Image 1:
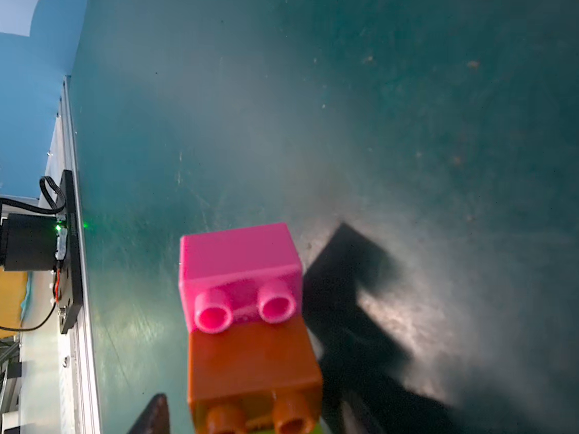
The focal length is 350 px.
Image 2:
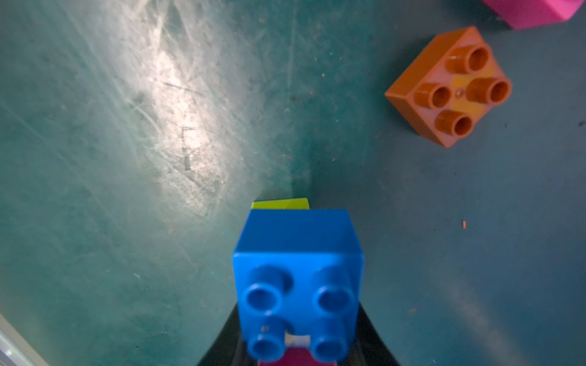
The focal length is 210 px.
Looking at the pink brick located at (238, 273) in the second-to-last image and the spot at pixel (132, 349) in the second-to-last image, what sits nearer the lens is the pink brick located at (238, 273) in the second-to-last image.
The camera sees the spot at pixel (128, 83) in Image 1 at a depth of 0.27 m.
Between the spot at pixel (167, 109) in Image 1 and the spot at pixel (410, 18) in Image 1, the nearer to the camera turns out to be the spot at pixel (410, 18) in Image 1.
